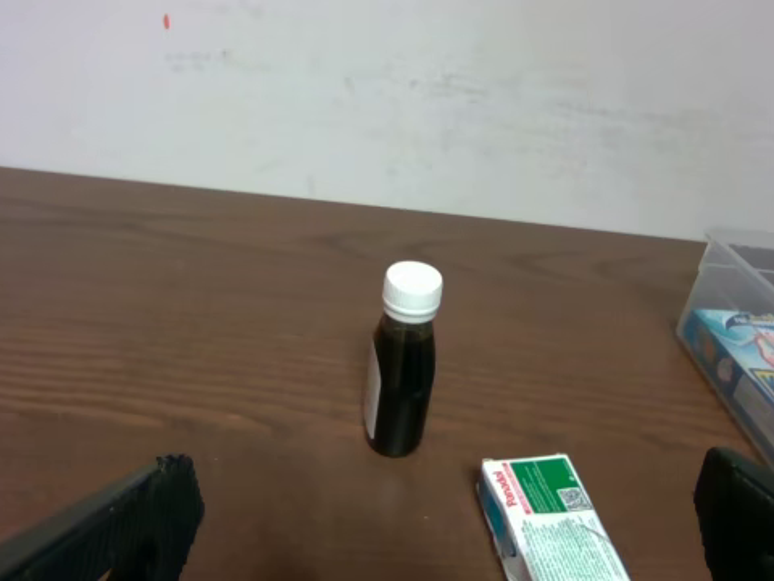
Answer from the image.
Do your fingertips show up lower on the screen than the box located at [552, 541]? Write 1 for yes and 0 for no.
0
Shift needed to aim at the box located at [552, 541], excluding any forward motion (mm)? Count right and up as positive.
(55, -138)
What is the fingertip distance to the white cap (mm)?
168
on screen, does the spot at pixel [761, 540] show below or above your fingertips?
below
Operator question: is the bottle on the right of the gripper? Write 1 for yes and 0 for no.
0
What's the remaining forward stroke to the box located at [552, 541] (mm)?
96
